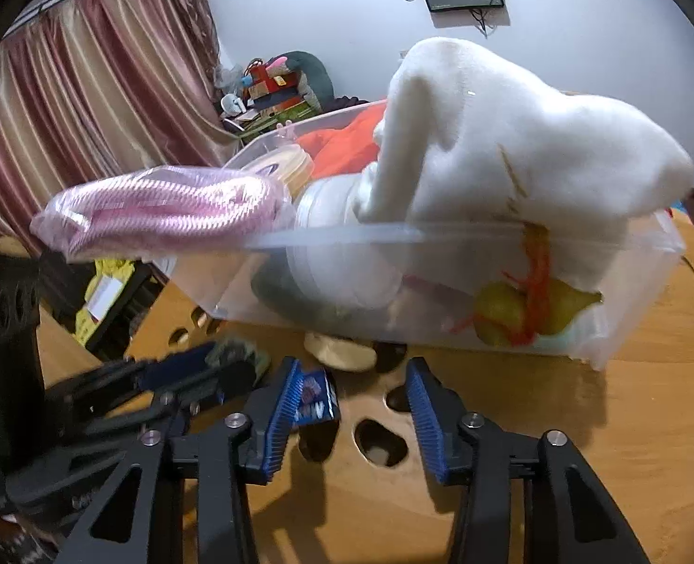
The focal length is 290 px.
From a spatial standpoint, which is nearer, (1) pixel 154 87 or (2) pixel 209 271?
(2) pixel 209 271

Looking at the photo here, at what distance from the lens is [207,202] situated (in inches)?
4.13

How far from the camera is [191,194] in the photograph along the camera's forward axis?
0.103 metres

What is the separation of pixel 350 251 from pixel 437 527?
109 millimetres

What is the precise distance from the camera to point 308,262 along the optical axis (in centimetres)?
10.2

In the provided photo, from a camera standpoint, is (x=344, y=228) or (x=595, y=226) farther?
(x=344, y=228)

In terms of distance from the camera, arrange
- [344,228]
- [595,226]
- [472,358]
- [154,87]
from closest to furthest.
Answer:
1. [595,226]
2. [344,228]
3. [472,358]
4. [154,87]

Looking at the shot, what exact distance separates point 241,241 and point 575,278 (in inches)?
4.40

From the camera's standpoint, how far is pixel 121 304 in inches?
39.28

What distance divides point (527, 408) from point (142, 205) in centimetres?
17.8

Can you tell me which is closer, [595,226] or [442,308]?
[595,226]

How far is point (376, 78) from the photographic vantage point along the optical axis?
143.0 centimetres

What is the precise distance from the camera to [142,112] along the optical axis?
1218mm

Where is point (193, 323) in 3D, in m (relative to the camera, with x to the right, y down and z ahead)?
(-0.127, 0.033, 0.214)

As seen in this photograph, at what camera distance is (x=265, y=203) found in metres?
0.108

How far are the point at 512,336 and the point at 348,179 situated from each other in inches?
3.49

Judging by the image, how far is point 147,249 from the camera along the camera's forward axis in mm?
100

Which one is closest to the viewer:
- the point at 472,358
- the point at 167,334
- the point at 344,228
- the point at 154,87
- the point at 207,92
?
the point at 344,228

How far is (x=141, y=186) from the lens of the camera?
0.291 ft

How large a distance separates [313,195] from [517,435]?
4.69 inches

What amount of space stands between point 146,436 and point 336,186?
116mm

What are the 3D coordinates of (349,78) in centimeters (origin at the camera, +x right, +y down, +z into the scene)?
(1.0, -127.1, 148.6)

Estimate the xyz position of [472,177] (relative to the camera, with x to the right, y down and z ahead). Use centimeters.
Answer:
(2.6, -2.2, 5.3)
